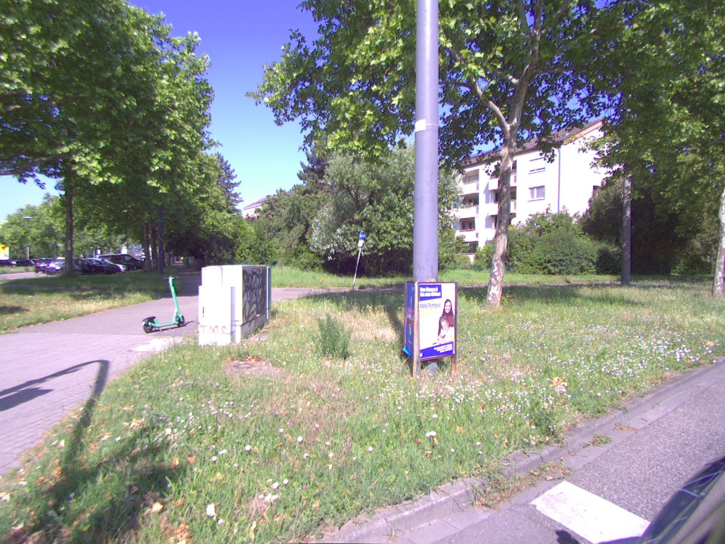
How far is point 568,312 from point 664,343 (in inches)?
138

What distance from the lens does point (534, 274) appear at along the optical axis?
3424cm

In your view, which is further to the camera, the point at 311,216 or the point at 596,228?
the point at 596,228

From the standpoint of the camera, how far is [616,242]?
3973cm

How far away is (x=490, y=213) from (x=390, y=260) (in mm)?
26702

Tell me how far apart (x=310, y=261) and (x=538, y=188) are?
29.0 meters

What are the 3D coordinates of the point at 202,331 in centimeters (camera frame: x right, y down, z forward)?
(-293, 104, 806)

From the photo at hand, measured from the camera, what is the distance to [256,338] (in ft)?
29.0

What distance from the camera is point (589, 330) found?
8640 mm

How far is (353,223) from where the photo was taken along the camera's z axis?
30038mm

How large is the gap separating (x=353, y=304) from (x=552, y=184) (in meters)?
38.0

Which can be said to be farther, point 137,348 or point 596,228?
point 596,228

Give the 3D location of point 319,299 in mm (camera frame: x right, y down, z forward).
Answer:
(-1438, 885, 14820)

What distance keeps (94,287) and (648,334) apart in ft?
71.6

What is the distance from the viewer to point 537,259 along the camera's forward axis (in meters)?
35.6

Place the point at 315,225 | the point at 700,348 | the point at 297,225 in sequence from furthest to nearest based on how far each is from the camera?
the point at 297,225 → the point at 315,225 → the point at 700,348

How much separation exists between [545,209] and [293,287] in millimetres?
32313

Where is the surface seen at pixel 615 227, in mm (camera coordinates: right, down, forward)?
(21775, -3687, 40558)

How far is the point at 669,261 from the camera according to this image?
44545mm

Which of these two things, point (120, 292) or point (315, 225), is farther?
point (315, 225)

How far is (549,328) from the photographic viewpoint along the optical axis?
9122mm

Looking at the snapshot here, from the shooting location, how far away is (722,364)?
706cm

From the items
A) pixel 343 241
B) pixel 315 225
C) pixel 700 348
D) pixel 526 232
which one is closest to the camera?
pixel 700 348
